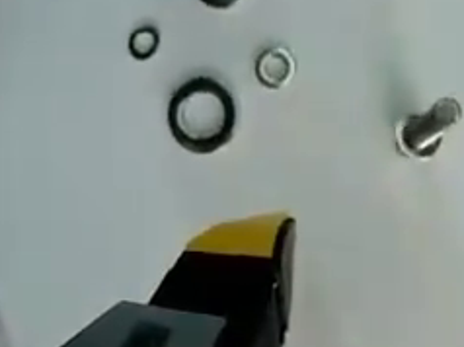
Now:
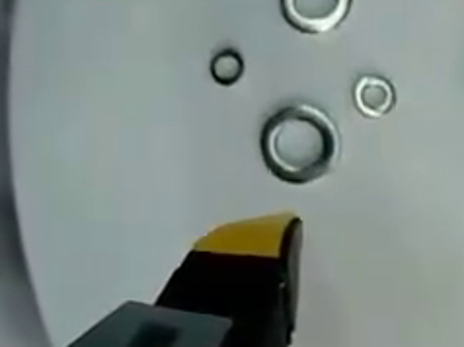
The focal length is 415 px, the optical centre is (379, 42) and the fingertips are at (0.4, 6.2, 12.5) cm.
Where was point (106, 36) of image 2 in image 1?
[44, 18]
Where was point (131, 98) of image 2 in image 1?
[62, 75]
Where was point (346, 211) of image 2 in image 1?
[251, 181]
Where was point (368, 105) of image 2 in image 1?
[269, 76]
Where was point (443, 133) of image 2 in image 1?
[342, 104]
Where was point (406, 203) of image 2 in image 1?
[304, 174]
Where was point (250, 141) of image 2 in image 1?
[160, 112]
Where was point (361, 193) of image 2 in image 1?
[263, 164]
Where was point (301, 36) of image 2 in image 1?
[212, 11]
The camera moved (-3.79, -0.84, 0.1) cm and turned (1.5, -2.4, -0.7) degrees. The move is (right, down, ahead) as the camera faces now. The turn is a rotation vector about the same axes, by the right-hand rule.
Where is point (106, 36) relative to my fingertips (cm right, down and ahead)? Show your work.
In image 1: (44, 18)
Lens distortion: too large to triangulate
Depth by eye ≈ 19.2 cm
Right of the camera ≈ -15.0 cm
Down from the camera ≈ -0.3 cm
From the fingertips = (right, down, depth) - fingertips = (-15.0, -0.3, 19.2) - (0.4, 6.2, 12.5) = (-15.4, -6.5, 6.7) cm
Between the fingers? no
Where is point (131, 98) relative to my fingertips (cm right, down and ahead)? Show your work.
In image 1: (62, 75)
Lens distortion: too large to triangulate
Depth by eye ≈ 18.0 cm
Right of the camera ≈ -12.4 cm
Down from the camera ≈ 2.8 cm
From the fingertips = (right, down, depth) - fingertips = (-12.4, 2.8, 18.0) - (0.4, 6.2, 12.5) = (-12.8, -3.4, 5.5) cm
Between the fingers? no
